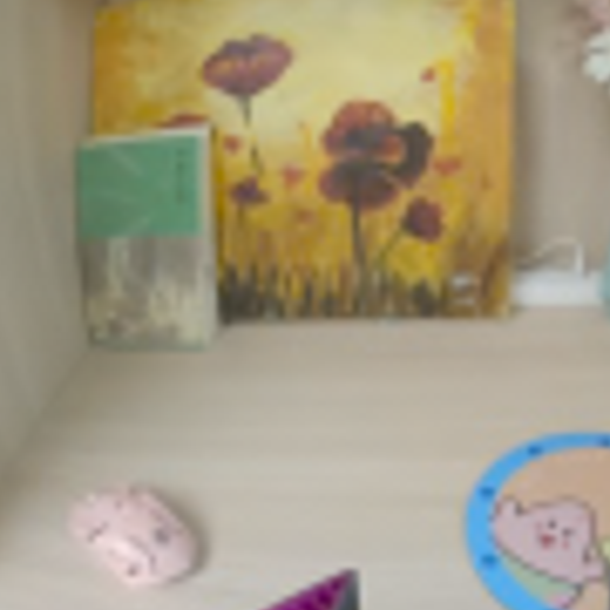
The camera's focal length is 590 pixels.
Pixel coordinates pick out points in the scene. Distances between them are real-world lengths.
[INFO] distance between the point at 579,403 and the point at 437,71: 14.6 inches
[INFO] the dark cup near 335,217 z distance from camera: not in frame
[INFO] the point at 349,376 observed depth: 23.3 inches
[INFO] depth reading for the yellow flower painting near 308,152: 25.1 inches
